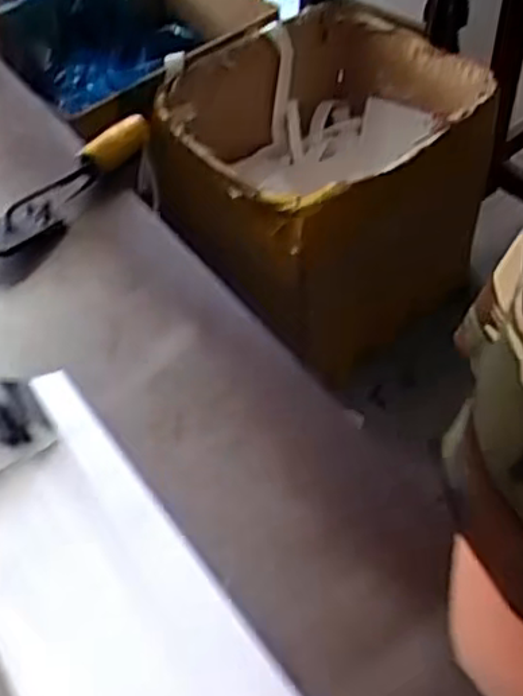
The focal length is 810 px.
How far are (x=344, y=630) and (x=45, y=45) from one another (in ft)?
4.80

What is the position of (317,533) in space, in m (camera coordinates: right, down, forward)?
(0.044, 0.146, 0.642)

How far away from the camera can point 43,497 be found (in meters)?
0.63

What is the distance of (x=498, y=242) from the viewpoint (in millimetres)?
1922

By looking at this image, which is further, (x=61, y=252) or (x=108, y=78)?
(x=108, y=78)

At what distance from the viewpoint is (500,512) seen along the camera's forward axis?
0.29m

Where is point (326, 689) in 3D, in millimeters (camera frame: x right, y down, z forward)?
(44, 228, 548)

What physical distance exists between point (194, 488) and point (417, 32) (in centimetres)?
120.8

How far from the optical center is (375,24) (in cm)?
163.1

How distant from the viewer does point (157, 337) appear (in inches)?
31.29

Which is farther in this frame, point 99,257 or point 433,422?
point 433,422

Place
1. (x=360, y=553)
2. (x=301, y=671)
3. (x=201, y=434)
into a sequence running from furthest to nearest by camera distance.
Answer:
1. (x=201, y=434)
2. (x=360, y=553)
3. (x=301, y=671)

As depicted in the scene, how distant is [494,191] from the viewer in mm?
1889

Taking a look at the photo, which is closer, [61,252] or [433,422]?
[61,252]

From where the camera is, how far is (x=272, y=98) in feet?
5.42

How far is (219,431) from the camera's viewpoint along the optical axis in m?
0.72

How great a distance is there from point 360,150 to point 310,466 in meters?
1.28

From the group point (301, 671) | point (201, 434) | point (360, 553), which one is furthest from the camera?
point (201, 434)

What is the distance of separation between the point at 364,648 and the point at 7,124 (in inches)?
29.00

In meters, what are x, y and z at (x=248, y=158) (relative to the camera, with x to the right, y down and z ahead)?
(-0.027, -0.398, 1.688)

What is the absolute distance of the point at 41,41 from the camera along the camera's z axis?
65.88 inches

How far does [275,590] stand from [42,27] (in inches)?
56.70

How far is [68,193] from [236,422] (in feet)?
1.12
